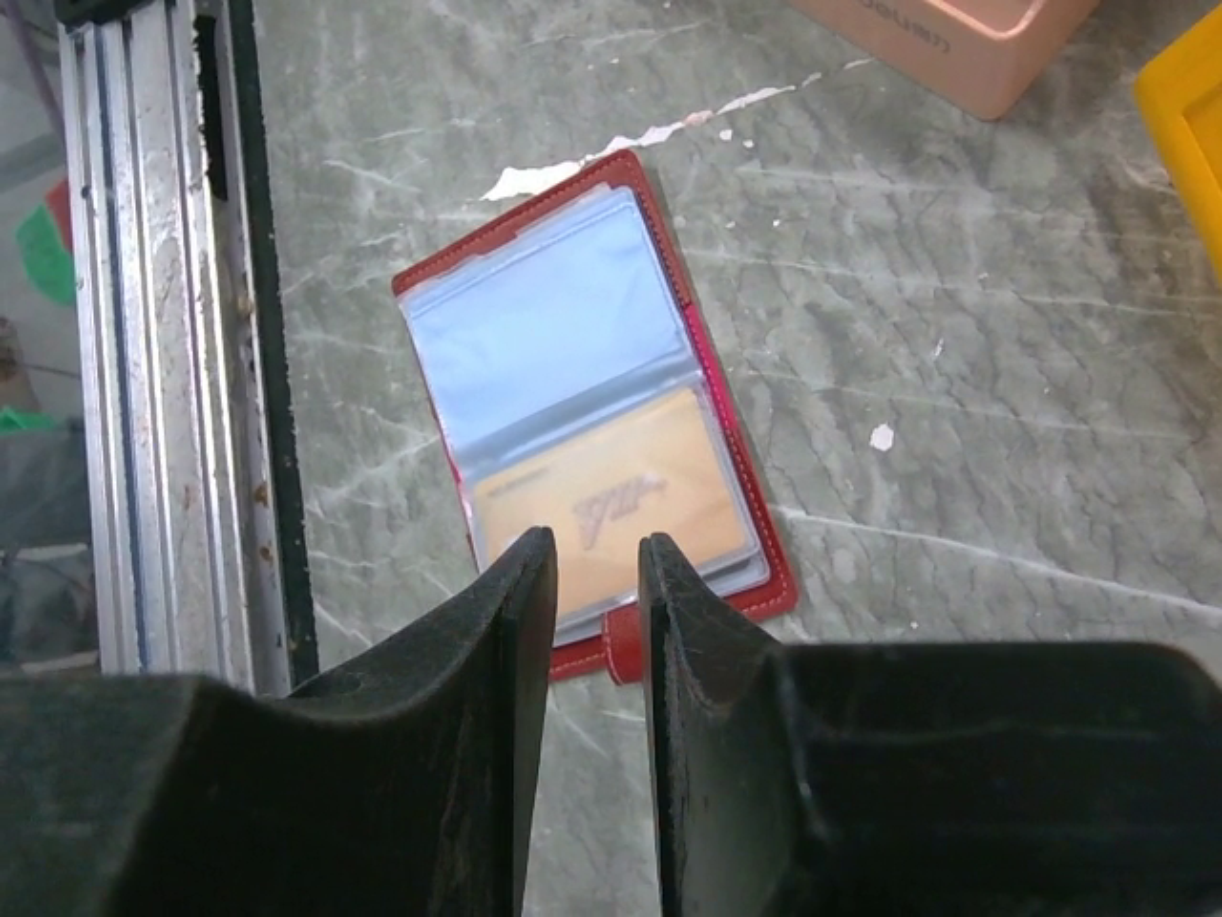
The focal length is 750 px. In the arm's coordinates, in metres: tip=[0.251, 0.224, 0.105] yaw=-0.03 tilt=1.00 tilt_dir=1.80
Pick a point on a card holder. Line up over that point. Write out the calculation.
Card holder: at (575, 381)
Going straight down, the gripper lands at: (718, 527)
Error right in the image ≈ -0.048 m
Error up in the image ≈ 0.048 m
Image right, in the arm's axes = (cos(yaw), sin(yaw)) = (cos(-0.03), sin(-0.03)) = (1.000, -0.030)
Image up, in the arm's axes = (-sin(yaw), cos(yaw)) = (0.030, 1.000)
Move = error right × image right + error up × image up = -0.048 × (1.000, -0.030) + 0.048 × (0.030, 1.000) = (-0.047, 0.049) m
Target = tip + move = (0.251, 0.224) + (-0.047, 0.049) = (0.204, 0.273) m
Length of the move = √((-0.047)² + 0.049²) = 0.068 m
Lined up to begin with (within 0.02 m)? 0.068 ≥ 0.02, so no
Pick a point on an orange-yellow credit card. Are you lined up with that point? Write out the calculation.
Orange-yellow credit card: at (646, 472)
Going straight down, the gripper lands at: (718, 527)
Error right in the image ≈ -0.023 m
Error up in the image ≈ 0.016 m
Image right, in the arm's axes = (cos(yaw), sin(yaw)) = (cos(-0.03), sin(-0.03)) = (1.000, -0.030)
Image up, in the arm's axes = (-sin(yaw), cos(yaw)) = (0.030, 1.000)
Move = error right × image right + error up × image up = -0.023 × (1.000, -0.030) + 0.016 × (0.030, 1.000) = (-0.023, 0.017) m
Target = tip + move = (0.251, 0.224) + (-0.023, 0.017) = (0.228, 0.241) m
Length of the move = √((-0.023)² + 0.017²) = 0.029 m
Lined up (within 0.02 m)? 0.029 ≥ 0.02, so no
